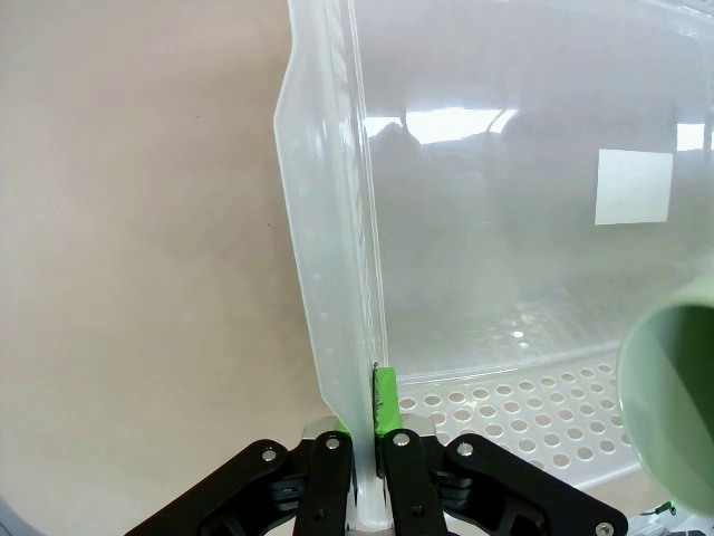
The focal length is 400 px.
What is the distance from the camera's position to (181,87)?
139 mm

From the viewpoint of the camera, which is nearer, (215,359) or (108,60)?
(108,60)

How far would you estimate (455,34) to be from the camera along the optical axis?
13.3cm

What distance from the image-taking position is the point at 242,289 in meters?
0.17

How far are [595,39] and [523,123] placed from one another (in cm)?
5.4

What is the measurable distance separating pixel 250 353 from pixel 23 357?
161 mm

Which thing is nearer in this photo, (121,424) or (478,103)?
(478,103)

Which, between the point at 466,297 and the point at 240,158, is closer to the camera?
the point at 240,158

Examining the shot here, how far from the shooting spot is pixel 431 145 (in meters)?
0.15

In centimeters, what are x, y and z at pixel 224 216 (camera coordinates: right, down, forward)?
(-5.5, -2.4, 16.1)

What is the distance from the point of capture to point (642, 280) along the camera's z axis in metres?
0.18

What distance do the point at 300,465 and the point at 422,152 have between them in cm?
11.9

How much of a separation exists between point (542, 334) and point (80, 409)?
274 mm

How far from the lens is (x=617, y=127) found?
0.15 m

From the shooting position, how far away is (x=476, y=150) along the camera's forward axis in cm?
15.2

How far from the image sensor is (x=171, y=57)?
13.4 centimetres

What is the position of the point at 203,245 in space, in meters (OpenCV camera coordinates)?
(-0.066, -0.012, 0.165)

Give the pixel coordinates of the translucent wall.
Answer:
(331, 222)
